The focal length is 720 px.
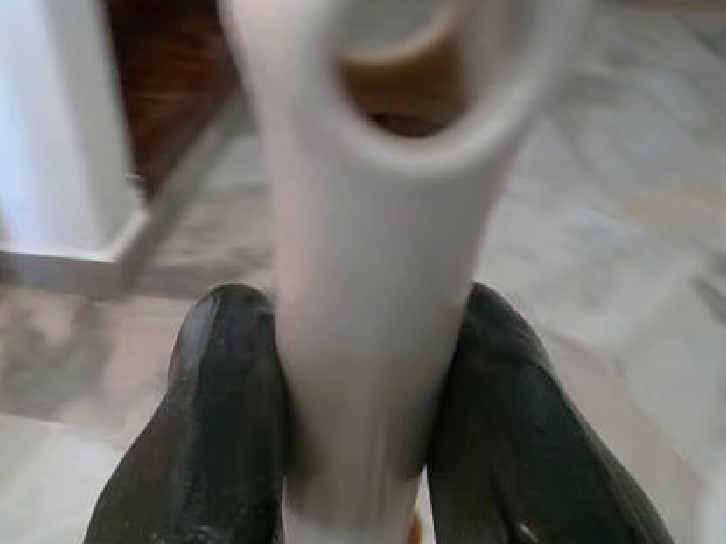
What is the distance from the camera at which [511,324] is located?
88mm

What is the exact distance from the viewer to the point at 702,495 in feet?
3.18

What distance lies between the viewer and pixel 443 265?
0.07 metres

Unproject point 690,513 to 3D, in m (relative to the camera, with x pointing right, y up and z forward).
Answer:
(0.419, -0.312, 0.949)

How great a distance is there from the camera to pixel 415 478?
3.71 inches

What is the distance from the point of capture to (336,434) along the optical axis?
0.268ft

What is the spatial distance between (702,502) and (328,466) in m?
1.02

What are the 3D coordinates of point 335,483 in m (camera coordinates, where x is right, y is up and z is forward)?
(-0.004, -0.026, 0.088)

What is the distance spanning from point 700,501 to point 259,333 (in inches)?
40.62

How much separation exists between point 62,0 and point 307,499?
1.06 metres

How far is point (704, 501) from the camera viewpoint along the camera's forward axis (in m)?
0.96

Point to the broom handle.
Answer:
(373, 172)

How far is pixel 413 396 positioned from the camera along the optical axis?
0.262 ft

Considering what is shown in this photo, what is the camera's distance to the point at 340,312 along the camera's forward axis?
70 mm
